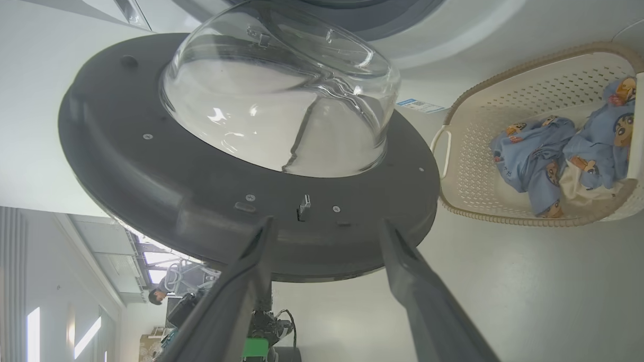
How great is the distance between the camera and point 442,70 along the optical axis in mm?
480

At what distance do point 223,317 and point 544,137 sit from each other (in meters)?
0.496

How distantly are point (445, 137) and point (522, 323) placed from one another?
0.369m

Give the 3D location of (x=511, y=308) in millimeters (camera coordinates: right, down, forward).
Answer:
(352, 236, 456)

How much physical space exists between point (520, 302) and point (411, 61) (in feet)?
1.578

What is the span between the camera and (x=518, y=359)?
421mm

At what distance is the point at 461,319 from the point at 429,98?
0.642 meters

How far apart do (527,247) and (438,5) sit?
1.403 feet

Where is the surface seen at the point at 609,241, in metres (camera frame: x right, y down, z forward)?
(0.417, 0.086, 0.354)

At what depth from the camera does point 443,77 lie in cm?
50.8

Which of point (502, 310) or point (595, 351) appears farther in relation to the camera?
point (502, 310)

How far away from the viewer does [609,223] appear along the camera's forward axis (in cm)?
35.8

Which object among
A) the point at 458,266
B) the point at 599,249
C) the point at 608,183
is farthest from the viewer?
the point at 458,266

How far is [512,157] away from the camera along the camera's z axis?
0.422 meters

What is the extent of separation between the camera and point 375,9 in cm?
43.9

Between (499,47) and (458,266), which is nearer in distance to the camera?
(499,47)

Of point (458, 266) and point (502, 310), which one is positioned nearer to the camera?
point (502, 310)

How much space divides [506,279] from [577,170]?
24.1cm

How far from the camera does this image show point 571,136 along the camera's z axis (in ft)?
1.241

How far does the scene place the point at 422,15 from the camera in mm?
381

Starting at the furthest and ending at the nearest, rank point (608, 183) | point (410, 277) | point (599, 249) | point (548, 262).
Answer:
point (548, 262) > point (599, 249) > point (608, 183) > point (410, 277)

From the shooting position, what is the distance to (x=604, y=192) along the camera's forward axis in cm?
32.4

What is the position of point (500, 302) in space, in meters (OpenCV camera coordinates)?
(0.345, 0.235, 0.477)
